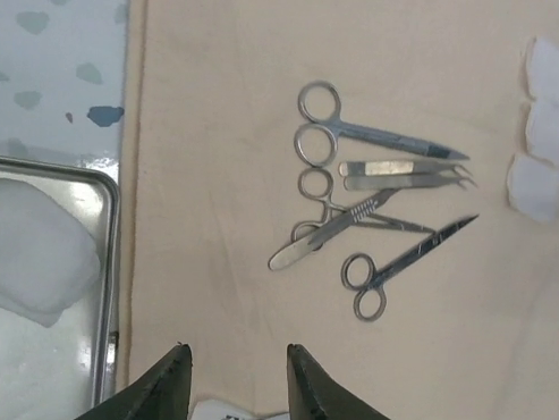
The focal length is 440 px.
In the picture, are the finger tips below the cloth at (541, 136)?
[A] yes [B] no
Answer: A
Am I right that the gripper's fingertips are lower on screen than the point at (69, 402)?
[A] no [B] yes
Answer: A
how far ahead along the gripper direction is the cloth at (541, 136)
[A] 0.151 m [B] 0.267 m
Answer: B
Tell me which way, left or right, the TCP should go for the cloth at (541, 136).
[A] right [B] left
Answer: A
